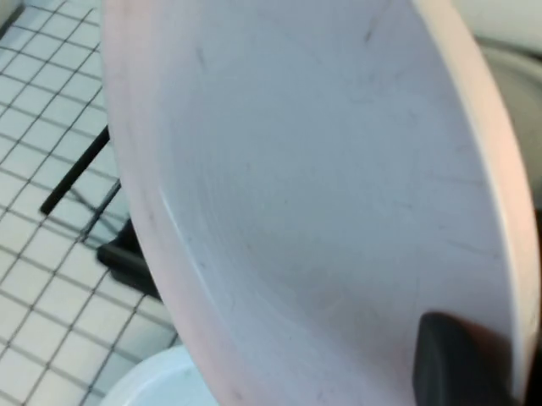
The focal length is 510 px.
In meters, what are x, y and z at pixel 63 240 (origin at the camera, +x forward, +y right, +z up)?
(0.526, -0.204, -0.033)

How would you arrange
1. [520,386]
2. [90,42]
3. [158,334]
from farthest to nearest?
[90,42] > [158,334] > [520,386]

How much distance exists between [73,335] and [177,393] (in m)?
0.127

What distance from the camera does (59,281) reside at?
50.7cm

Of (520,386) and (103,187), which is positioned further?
(103,187)

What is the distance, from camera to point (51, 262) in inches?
20.37

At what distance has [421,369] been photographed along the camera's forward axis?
4.44 inches

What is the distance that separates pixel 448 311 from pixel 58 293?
1.501 ft

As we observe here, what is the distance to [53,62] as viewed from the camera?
2.108 feet

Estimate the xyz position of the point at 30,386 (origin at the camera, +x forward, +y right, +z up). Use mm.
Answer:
(466, -211, -161)

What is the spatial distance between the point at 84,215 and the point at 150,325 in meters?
0.143

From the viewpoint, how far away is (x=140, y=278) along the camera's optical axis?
0.460m

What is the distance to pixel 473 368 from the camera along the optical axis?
0.288 ft

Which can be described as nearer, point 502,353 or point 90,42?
point 502,353

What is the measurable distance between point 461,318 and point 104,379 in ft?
1.354

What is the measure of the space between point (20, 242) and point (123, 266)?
151 mm

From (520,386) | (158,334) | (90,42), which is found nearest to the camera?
(520,386)

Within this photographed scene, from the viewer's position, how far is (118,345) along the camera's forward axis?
47.0 cm

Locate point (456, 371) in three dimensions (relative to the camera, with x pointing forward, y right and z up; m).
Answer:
(0.087, 0.032, -0.027)

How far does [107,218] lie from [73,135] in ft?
0.418

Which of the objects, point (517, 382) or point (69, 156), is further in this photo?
point (69, 156)

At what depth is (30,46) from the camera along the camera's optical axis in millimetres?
659

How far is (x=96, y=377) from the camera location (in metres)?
0.459
